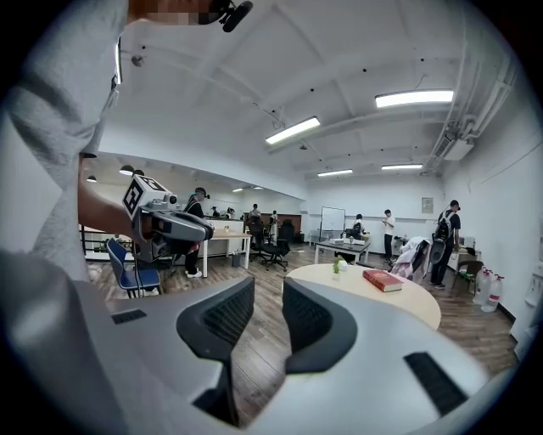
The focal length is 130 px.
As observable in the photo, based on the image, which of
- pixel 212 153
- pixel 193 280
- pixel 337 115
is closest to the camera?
pixel 193 280

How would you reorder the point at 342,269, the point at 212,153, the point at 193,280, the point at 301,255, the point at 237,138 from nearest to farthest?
the point at 342,269
the point at 193,280
the point at 212,153
the point at 237,138
the point at 301,255

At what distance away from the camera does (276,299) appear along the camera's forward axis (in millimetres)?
1655

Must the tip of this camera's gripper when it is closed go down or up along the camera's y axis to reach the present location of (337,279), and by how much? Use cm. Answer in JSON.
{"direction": "down", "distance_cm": 42.1}

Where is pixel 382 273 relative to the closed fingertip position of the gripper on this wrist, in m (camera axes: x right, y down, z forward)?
(0.844, 0.402, 0.643)

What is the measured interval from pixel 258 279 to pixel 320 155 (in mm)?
4191

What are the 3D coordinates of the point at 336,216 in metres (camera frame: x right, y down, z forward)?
(2.656, 0.072, 5.012)

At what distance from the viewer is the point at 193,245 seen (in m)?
0.244

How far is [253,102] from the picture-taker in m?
1.729

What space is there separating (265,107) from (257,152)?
1.612 metres

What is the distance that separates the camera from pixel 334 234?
5.144 m

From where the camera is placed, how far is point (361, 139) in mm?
2843

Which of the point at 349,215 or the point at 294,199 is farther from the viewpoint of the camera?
the point at 294,199

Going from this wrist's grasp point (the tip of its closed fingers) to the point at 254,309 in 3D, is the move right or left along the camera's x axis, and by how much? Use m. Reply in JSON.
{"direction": "left", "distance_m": 0.214}

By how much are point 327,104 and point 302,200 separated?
4593 mm

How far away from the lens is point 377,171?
157.19 inches

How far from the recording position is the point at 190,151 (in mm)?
2609

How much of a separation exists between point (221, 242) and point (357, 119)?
14.615ft

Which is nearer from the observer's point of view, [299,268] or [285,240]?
[299,268]

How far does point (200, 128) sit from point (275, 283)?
397.6 centimetres

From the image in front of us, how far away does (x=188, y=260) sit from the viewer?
6.383 feet

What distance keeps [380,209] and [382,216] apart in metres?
0.273

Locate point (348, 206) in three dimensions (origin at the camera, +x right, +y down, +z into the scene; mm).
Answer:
(3259, -328, 5050)

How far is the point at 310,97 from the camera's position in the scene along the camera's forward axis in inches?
81.56

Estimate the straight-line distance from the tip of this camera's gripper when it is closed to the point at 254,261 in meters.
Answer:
3.327

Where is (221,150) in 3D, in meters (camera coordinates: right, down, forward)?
(-1.406, -1.738, 3.154)

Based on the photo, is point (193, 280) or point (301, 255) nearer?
point (193, 280)
